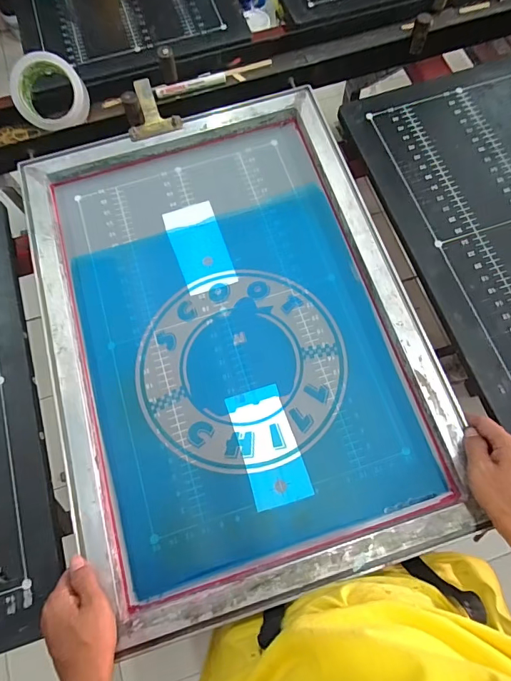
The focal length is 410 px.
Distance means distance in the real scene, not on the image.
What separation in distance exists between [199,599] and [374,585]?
18.6cm

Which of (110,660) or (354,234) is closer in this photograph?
(110,660)

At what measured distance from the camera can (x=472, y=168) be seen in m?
0.645

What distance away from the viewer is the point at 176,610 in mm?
433

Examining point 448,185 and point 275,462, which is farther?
point 448,185

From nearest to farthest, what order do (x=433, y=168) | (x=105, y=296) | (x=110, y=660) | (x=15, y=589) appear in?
1. (x=110, y=660)
2. (x=15, y=589)
3. (x=105, y=296)
4. (x=433, y=168)

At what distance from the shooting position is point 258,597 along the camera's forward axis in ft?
1.423

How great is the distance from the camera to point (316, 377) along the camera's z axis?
534 millimetres

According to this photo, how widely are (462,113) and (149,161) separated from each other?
0.520 meters

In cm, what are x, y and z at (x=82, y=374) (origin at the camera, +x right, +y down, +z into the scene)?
(-22.3, 4.4, 52.6)

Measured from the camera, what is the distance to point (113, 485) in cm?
50.0

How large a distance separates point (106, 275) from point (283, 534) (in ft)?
1.374

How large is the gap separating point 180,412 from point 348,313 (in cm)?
26.2

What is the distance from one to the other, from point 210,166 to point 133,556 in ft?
1.816

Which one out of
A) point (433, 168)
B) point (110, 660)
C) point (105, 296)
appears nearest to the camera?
point (110, 660)

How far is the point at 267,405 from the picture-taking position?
0.523 metres

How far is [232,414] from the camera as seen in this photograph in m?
0.519

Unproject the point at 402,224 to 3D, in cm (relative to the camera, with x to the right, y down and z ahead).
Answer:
(21.7, -17.2, 60.5)

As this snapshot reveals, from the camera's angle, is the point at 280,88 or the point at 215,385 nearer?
the point at 215,385

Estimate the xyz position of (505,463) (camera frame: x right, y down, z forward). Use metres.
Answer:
(0.258, 0.127, 0.421)

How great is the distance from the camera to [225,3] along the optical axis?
76.9 centimetres

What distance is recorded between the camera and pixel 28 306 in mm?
590

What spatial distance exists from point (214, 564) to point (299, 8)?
3.052 ft
